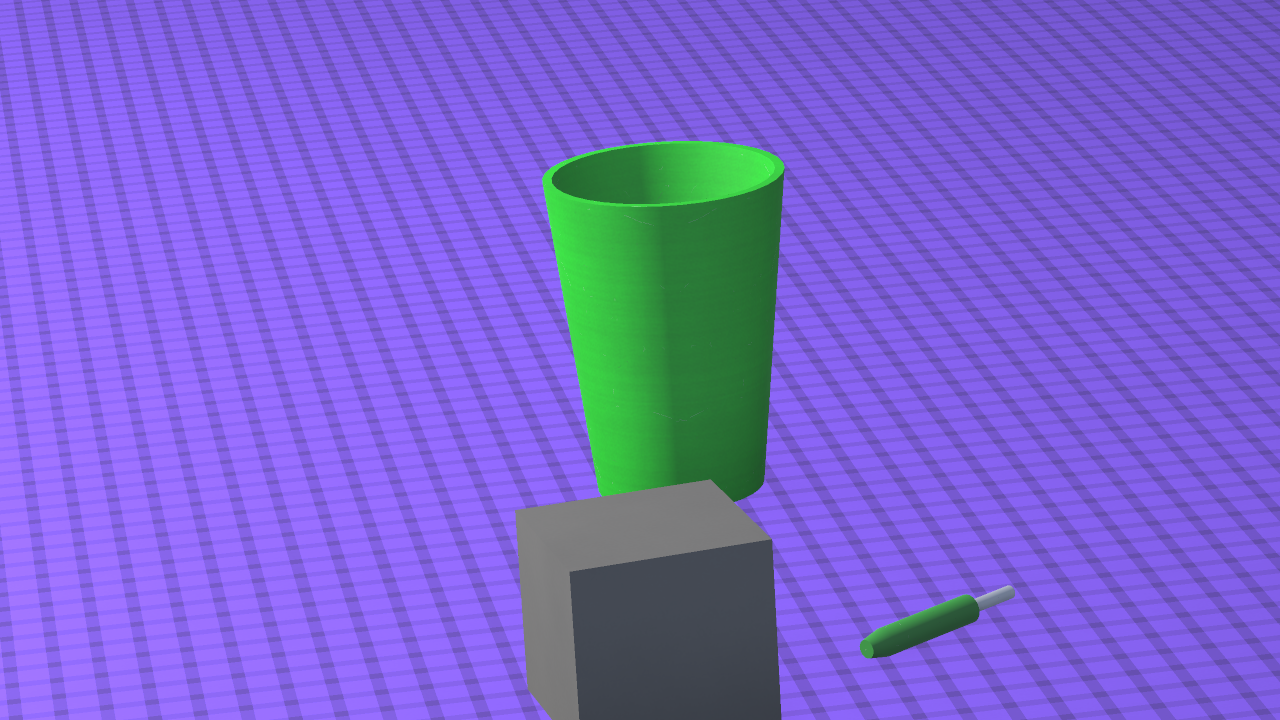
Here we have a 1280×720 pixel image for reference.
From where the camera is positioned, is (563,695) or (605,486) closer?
(563,695)

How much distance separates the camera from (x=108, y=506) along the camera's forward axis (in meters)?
1.49

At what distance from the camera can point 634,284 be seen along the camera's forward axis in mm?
1419

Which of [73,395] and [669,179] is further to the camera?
[73,395]

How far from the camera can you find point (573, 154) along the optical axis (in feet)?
6.12

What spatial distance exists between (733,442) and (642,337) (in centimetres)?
4.8

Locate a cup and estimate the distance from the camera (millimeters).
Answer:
[671,307], 1420 millimeters

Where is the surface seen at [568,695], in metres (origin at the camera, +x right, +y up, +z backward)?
(-0.020, -0.092, -1.267)

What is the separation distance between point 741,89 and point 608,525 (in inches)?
27.25

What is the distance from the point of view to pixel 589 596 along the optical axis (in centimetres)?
125.0

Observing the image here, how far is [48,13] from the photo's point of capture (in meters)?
2.16

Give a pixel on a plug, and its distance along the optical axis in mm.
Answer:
(930, 623), 1326 mm

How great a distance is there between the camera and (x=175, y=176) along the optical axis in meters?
1.87

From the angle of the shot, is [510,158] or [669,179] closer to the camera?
[669,179]

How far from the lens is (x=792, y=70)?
6.486 feet

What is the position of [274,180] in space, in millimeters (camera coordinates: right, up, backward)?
(-147, 72, -1855)

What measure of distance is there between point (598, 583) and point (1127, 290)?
0.45m

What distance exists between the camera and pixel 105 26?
6.989ft

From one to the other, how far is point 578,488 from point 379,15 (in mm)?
682
